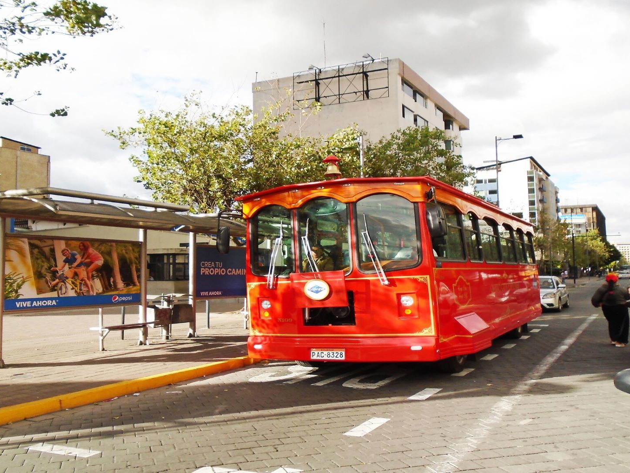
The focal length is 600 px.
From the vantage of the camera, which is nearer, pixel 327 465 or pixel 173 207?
pixel 327 465

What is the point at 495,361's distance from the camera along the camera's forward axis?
10.6 m

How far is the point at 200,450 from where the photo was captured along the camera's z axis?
545 centimetres

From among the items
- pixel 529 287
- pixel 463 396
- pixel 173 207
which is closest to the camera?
pixel 463 396

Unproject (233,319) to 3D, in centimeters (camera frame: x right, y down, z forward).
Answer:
(-271, 275, 1987)

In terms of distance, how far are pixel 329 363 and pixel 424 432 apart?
4550 millimetres

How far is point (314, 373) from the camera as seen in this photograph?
9642 mm

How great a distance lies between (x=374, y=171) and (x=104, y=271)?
53.6 ft

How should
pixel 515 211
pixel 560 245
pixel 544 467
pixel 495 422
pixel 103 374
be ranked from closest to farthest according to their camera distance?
1. pixel 544 467
2. pixel 495 422
3. pixel 103 374
4. pixel 515 211
5. pixel 560 245

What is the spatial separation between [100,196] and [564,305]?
21.3m

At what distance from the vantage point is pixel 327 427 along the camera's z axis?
245 inches

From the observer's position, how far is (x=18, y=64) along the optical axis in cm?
941

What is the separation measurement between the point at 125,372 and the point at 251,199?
3375 mm

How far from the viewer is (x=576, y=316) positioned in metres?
20.7

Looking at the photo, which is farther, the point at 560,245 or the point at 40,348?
the point at 560,245

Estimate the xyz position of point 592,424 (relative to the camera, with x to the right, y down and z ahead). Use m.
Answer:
(2.87, 1.94, 6.22)

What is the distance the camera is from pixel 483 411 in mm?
6805

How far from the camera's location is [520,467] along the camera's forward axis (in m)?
4.83

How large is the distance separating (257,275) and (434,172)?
20.3m

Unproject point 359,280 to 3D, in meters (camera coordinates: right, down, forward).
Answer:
(0.62, 0.60, 8.24)

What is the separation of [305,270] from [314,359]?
1277 mm

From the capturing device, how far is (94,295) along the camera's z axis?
38.2 ft
